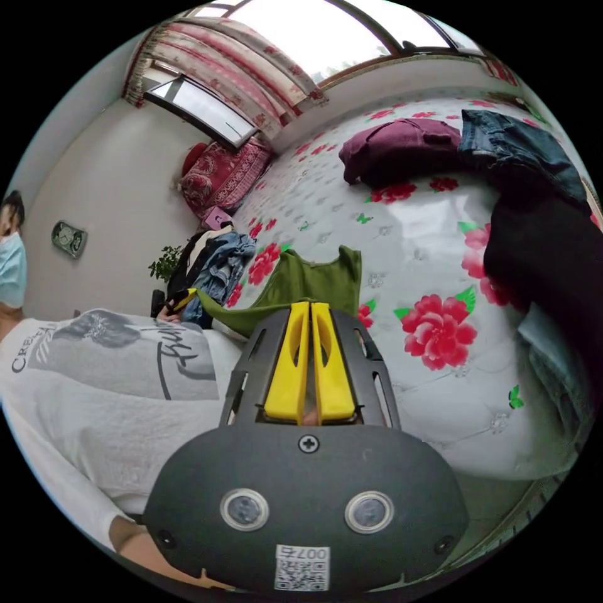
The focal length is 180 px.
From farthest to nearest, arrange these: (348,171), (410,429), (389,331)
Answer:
(348,171) > (389,331) > (410,429)

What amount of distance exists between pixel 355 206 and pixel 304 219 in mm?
215

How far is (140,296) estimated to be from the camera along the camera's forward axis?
1.428 m

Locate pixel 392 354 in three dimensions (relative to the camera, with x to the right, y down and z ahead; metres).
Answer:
(0.161, 0.081, 0.277)

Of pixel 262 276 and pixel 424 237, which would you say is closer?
pixel 424 237

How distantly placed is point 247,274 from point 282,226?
259mm

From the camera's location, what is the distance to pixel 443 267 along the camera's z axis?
0.866 ft

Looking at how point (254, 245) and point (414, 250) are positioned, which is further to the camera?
point (254, 245)

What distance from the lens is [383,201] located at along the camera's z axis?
413 millimetres

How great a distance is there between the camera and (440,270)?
0.877ft

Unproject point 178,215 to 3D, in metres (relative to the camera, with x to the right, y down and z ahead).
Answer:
(-1.312, -1.006, 1.500)

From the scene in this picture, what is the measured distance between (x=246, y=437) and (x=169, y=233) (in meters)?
2.173

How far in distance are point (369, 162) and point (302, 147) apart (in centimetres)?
128.8

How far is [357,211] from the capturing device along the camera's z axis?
463 millimetres

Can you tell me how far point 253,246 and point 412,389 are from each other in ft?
2.637

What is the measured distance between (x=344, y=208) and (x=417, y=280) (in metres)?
0.350

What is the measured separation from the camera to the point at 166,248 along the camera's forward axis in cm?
125.6

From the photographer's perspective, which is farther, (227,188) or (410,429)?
(227,188)

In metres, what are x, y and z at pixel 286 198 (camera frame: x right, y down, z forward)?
(-0.073, -0.595, 0.854)

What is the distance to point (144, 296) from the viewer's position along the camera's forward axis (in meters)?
1.462

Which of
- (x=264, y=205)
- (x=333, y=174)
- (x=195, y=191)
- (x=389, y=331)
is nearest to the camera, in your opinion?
(x=389, y=331)

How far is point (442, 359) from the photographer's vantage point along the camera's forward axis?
220 mm

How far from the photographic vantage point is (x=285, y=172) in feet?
3.643
